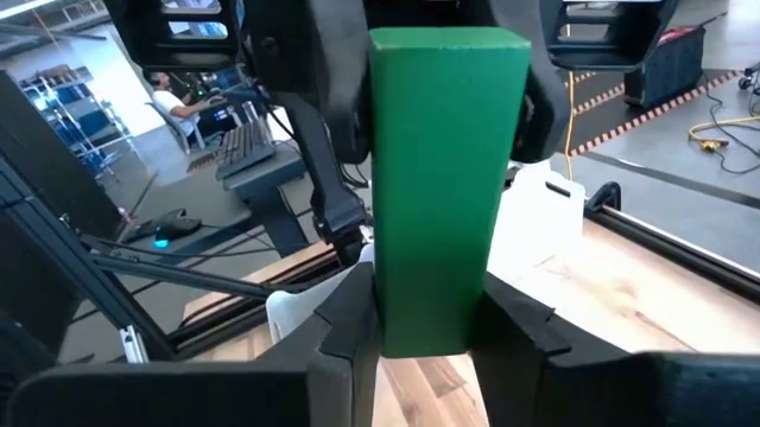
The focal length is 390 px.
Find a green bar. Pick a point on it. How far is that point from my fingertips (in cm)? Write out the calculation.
Where the fingertips would meet: at (422, 282), depth ~ 10.9 cm
Green bar: at (449, 71), depth ~ 6.4 cm
Forward = object depth - fingertip depth = 6.4 - 10.9 = -4.5 cm
Right of the fingertips ~ 0.0 cm
Down from the fingertips ~ -4.3 cm
Straight-line distance = sqrt(forward**2 + right**2 + down**2) = sqrt((-4.5)**2 + 0.0**2 + (-4.3)**2) = 6.2 cm
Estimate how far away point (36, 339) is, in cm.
210.9
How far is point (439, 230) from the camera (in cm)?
7.9
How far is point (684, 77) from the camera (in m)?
2.66
